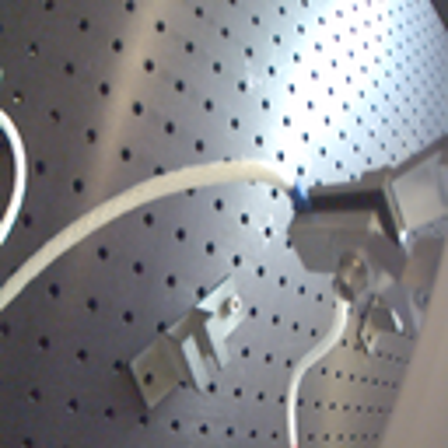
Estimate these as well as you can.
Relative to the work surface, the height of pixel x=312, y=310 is 0.0 cm.
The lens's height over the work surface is 22.1 cm.
